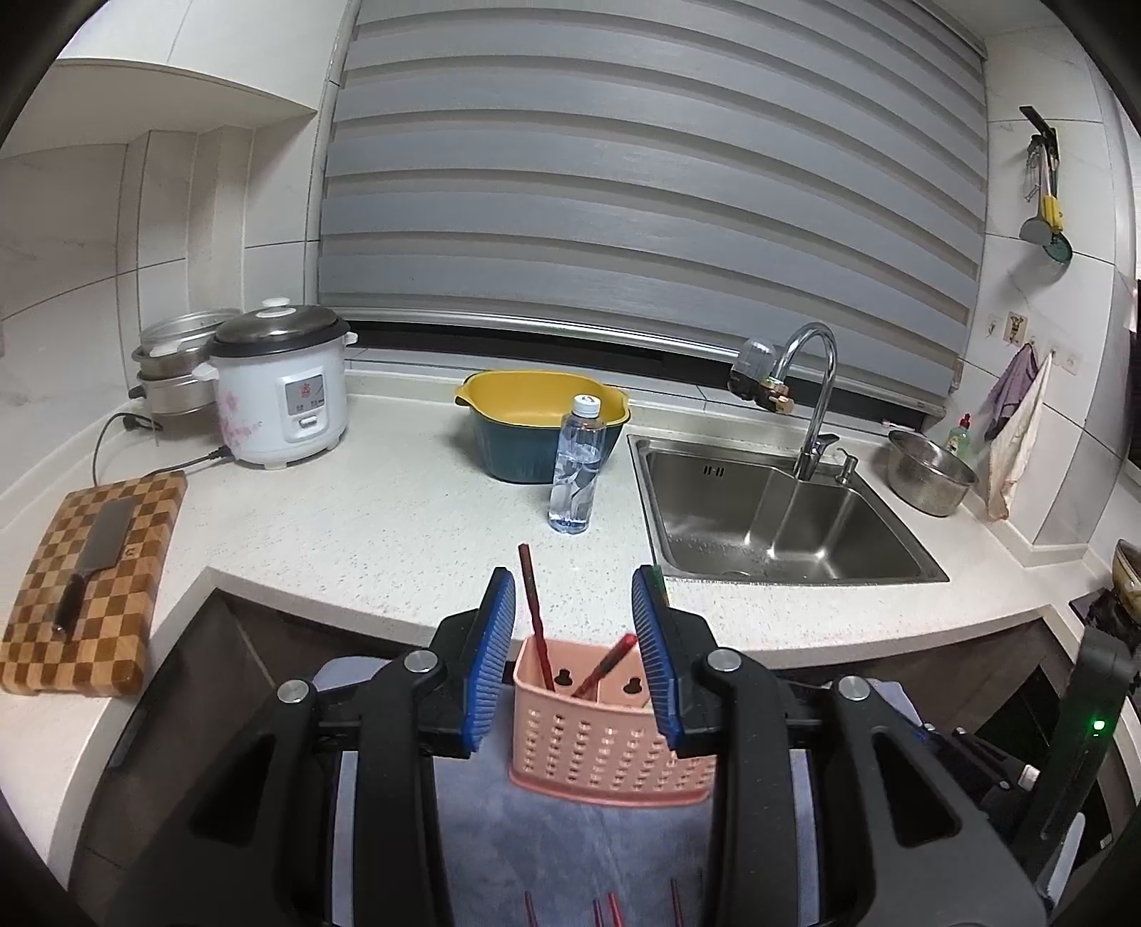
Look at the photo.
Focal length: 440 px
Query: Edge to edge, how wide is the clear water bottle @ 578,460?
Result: 5.4 centimetres
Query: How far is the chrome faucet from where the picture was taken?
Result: 62.7 centimetres
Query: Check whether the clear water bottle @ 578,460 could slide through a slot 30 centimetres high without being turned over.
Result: Yep
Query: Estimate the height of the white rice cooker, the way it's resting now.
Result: 23.8 centimetres
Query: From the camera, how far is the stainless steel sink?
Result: 92.9 centimetres
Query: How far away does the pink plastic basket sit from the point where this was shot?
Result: 28.1 centimetres
